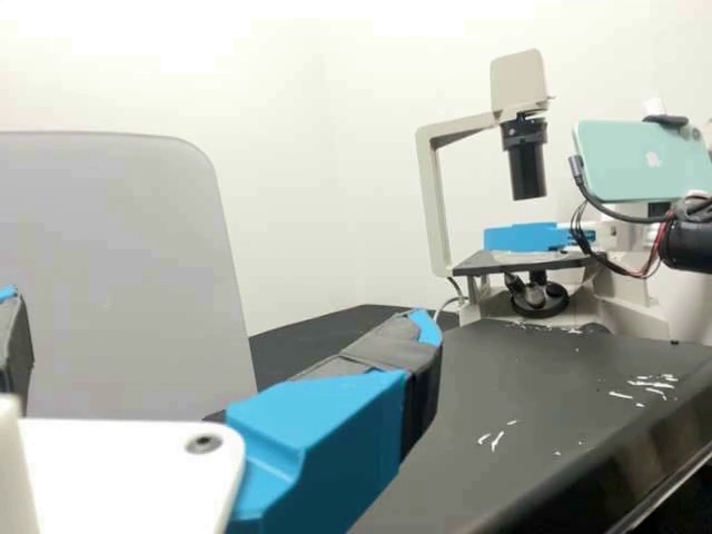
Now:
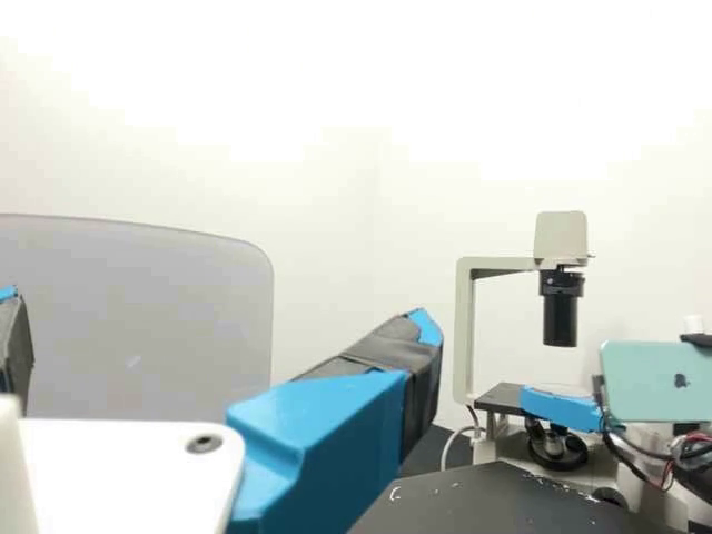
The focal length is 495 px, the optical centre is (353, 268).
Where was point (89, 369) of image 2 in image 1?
[32, 300]
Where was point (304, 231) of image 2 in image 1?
[256, 141]
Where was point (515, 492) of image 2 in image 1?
[500, 341]
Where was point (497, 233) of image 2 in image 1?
[456, 101]
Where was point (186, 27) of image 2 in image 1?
out of view
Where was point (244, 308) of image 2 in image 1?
[189, 213]
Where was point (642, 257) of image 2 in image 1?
[605, 94]
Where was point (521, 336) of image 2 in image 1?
[494, 204]
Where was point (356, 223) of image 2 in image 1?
[310, 122]
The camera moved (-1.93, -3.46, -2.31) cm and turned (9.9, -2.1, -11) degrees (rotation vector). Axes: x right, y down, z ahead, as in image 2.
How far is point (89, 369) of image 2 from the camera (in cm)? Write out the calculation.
In image 1: (32, 300)
Lens distortion: small
Without the rotation = (32, 300) rotated by (-9.9, 2.1, 11) degrees = (44, 325)
Shift in x = 44 − 89 = -45 px
Pixels from centre = 44 − 353 = -309 px
Depth = (focal length × move right − pixels from centre × move ahead) / shift = (495 × (-1.93) − (-309) × (-2.31)) / (-45) = (-955.35 − 713.79) / (-45) = -1669.14 / (-45) = 37.1 cm
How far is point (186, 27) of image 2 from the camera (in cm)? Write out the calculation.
In image 1: out of view, so can't triangulate
Depth by eye ≈ 102.4 cm
